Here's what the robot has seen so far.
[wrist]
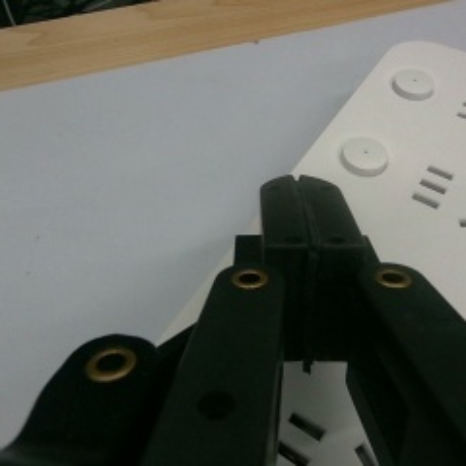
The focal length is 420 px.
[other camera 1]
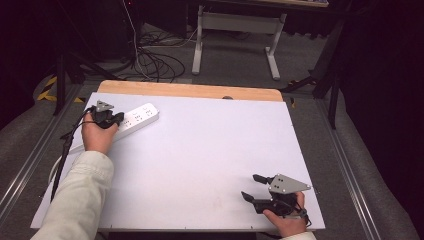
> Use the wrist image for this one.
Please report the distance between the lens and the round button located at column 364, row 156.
0.129 m
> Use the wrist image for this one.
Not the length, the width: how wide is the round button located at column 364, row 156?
0.014 m
